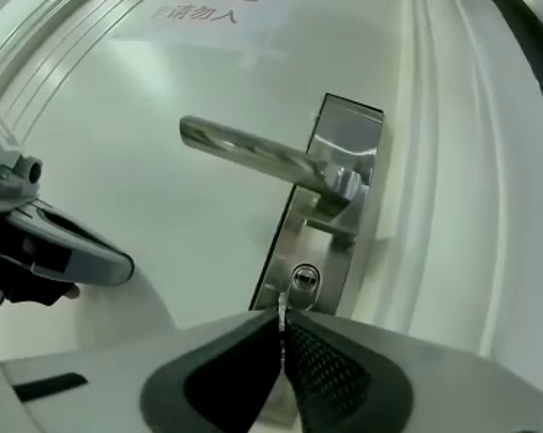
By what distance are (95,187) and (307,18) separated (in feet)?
1.231

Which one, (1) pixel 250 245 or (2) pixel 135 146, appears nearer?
(1) pixel 250 245

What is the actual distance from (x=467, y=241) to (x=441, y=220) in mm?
27

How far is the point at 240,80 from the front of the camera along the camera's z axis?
0.774 feet

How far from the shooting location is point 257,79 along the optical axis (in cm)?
23.5

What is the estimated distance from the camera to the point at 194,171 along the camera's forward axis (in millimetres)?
211

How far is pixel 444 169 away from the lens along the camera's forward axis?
159 mm

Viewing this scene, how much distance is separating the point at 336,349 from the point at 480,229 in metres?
0.164

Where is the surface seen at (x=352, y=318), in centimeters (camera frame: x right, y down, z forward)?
(6.4, 8.3, 16.3)

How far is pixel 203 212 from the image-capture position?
0.658 ft

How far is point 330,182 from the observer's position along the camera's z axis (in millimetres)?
134

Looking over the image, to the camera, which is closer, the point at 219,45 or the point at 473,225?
the point at 473,225

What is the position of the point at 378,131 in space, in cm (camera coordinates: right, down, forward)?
(11.3, -8.9, 20.7)

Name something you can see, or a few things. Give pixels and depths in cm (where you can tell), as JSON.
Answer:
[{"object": "keyhole", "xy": [305, 274], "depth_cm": 17.2}, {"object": "handle", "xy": [251, 149], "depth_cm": 13.8}, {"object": "thin metal key", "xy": [282, 303]}]

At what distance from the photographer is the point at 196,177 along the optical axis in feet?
0.686

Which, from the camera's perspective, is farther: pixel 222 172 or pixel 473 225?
pixel 222 172

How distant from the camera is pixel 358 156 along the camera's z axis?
0.201 meters

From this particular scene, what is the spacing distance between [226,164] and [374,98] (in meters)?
0.186
